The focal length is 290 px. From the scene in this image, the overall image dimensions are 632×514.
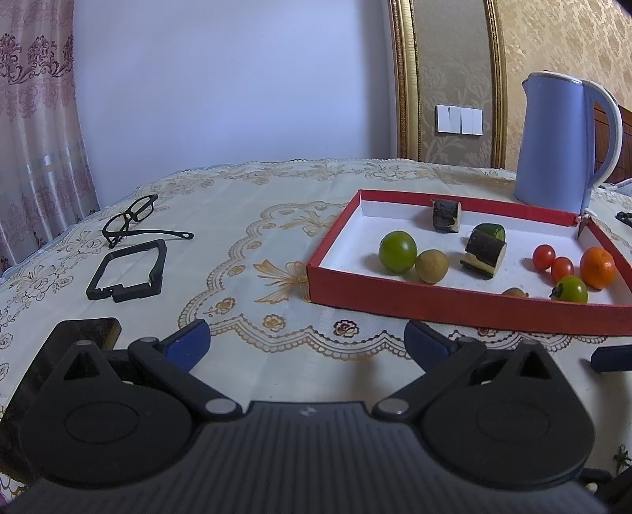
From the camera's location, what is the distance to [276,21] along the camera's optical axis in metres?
0.75

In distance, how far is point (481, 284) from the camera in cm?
22.5

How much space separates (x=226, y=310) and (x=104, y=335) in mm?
109

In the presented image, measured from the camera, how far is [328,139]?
944 millimetres

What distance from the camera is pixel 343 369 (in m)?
0.17

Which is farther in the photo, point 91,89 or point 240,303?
point 91,89

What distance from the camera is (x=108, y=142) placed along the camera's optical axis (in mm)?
927

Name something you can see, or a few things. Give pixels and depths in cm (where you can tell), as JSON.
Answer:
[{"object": "orange", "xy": [597, 267]}, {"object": "shallow red tray", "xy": [454, 307], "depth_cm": 18.0}, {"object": "green tomato", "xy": [398, 251], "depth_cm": 24.0}, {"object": "blue kettle", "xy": [561, 142]}, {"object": "tan round fruit", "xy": [431, 266], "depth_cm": 22.2}]

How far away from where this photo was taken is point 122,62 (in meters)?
0.78

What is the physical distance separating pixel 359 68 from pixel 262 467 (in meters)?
1.03

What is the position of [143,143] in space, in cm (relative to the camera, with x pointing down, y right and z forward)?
(-40.5, -62.3, 93.9)

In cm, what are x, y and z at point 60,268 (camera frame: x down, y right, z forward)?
(2.5, -35.9, 31.4)

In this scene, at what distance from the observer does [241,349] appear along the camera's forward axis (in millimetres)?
188

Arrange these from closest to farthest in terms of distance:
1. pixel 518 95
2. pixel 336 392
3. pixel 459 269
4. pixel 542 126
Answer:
1. pixel 336 392
2. pixel 459 269
3. pixel 542 126
4. pixel 518 95

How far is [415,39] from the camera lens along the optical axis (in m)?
0.69

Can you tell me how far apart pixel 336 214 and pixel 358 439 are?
0.35 metres

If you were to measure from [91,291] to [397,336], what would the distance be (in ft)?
0.97

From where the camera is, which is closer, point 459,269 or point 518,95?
point 459,269
